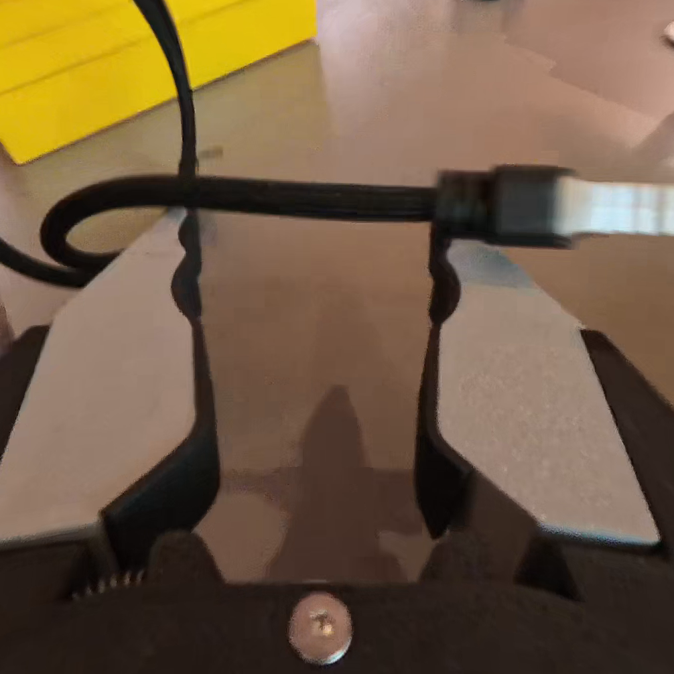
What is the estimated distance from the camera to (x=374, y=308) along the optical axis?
0.780 ft

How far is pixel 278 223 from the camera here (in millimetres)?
283

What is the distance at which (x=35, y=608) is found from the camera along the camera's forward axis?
58 mm

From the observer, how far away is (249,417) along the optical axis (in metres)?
0.210

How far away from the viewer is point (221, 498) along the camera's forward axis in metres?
0.192

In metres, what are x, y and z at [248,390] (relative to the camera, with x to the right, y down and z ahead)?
(-0.036, 0.020, 0.218)

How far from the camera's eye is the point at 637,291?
227 mm

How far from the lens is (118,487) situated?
0.224ft

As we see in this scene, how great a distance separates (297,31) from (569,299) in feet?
1.087

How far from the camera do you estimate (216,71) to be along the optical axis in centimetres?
39.7

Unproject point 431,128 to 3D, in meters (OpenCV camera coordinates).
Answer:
(0.059, -0.131, 0.325)

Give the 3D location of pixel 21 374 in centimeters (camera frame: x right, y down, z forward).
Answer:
(-4.8, 0.5, 8.1)

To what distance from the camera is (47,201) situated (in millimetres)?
322

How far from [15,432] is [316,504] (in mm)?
127
